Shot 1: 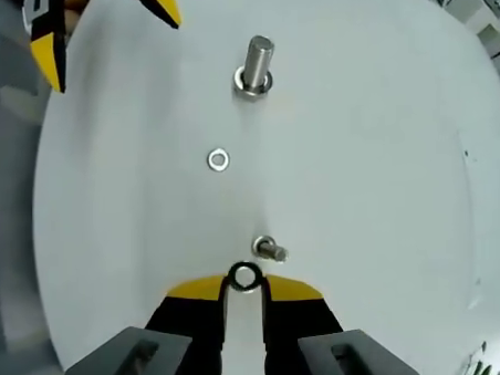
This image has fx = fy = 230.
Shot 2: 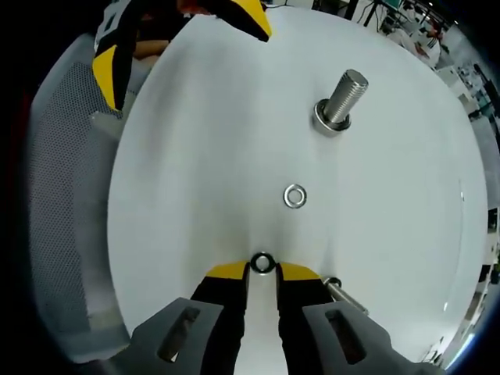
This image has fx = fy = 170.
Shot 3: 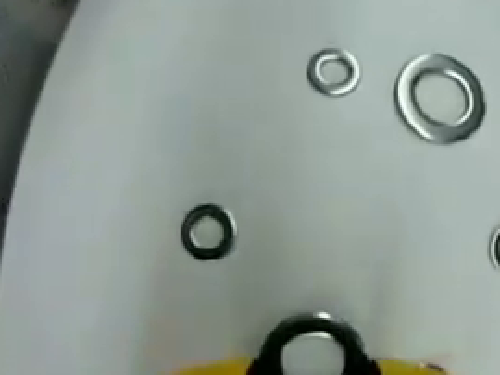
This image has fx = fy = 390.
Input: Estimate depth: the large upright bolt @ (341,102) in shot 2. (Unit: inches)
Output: 3.9 in
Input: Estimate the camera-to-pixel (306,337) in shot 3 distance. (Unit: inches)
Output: 4.9 in
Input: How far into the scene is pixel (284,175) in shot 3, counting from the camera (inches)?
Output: 5.3 in
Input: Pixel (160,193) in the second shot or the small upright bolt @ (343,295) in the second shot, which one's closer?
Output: The small upright bolt @ (343,295) in the second shot
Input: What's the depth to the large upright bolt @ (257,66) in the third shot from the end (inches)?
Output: 6.7 in
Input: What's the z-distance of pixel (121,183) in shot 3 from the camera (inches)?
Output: 5.6 in
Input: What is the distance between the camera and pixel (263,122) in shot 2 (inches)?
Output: 5.6 in
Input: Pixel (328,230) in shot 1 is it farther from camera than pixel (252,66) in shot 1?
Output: Yes
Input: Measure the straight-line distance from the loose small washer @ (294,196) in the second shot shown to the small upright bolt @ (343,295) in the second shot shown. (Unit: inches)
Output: 3.5 in
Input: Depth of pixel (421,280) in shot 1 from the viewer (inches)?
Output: 8.4 in
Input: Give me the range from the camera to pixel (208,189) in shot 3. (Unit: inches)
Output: 5.4 in
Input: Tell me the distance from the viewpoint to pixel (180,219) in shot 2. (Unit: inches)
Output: 5.1 in
